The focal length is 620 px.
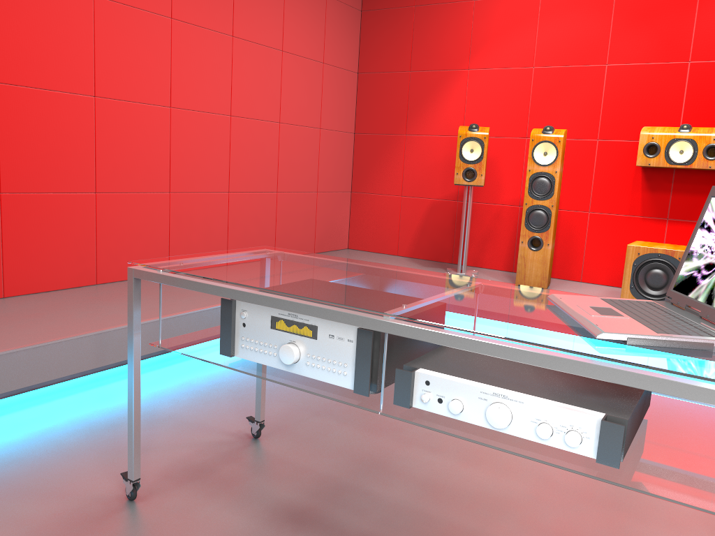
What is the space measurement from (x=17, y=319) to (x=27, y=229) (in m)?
0.59

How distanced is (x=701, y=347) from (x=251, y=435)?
1573 millimetres

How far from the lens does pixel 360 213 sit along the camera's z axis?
17.6 ft

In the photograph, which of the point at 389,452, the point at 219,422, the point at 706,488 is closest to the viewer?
the point at 706,488

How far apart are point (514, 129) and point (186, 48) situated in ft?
7.78

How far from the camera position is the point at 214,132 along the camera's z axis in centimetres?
396

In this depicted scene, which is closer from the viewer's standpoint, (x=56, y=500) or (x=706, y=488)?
(x=706, y=488)

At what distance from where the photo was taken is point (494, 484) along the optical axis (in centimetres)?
197

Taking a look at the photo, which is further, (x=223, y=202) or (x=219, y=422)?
(x=223, y=202)

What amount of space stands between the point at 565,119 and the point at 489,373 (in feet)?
11.7

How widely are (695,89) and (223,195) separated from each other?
10.2 ft

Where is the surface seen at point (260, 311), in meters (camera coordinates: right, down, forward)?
(-0.23, 0.10, 1.46)

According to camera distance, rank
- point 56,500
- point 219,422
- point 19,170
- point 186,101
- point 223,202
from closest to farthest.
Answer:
point 56,500 → point 219,422 → point 19,170 → point 186,101 → point 223,202

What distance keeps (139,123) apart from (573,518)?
2936 millimetres

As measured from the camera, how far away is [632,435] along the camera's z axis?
1138mm

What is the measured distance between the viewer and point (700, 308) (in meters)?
1.26

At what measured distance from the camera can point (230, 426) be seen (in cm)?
228

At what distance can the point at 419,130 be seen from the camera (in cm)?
498

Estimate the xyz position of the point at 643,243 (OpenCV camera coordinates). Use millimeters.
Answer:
(1761, -153, 3813)

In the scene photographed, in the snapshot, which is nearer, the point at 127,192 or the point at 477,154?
the point at 127,192

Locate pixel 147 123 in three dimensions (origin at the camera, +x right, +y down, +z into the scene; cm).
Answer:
(-119, -82, 352)

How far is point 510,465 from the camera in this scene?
6.92 ft

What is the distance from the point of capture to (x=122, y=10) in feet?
10.8
